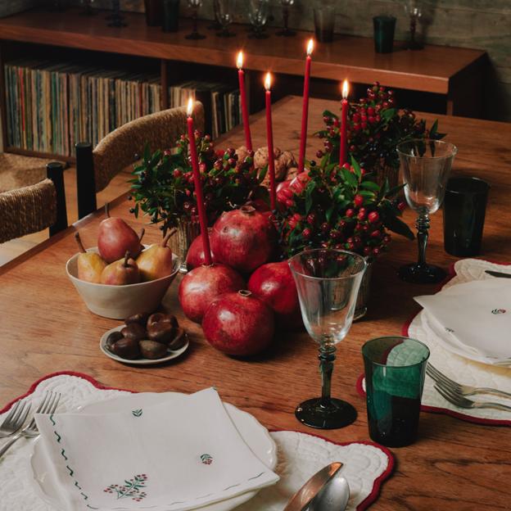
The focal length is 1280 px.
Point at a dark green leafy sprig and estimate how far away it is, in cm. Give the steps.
Pixel: (178, 186)
Opposite edges: (131, 189), (262, 174)
Size in the image = sqrt((262 - 131)^2 + (189 - 174)^2) = 132 px
True size: about 17.2 cm
Depth = focal length * true size / size in the image = 1280 * 17.2 / 132 = 166.8 cm
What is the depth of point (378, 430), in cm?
138.1
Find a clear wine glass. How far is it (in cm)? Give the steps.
Pixel: (327, 323)
Opposite edges: (326, 427), (327, 249)
Size in the image = sqrt((327 - 326)^2 + (427 - 249)^2) = 178 px
True size: about 19.3 cm
Depth = focal length * true size / size in the image = 1280 * 19.3 / 178 = 138.8 cm
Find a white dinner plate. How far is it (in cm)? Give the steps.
Pixel: (147, 400)
Opposite edges: (29, 458), (270, 436)
Size in the image = sqrt((270 - 29)^2 + (458 - 436)^2) = 242 px
True size: about 25.5 cm
Depth = focal length * true size / size in the image = 1280 * 25.5 / 242 = 134.9 cm
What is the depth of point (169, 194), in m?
1.65
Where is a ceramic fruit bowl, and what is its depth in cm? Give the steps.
Pixel: (120, 294)
Opposite edges: (76, 290), (164, 294)
Size in the image = sqrt((164 - 76)^2 + (294 - 290)^2) = 88 px
True size: about 10.9 cm
Depth = focal length * true size / size in the image = 1280 * 10.9 / 88 = 158.5 cm
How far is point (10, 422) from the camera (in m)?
1.40
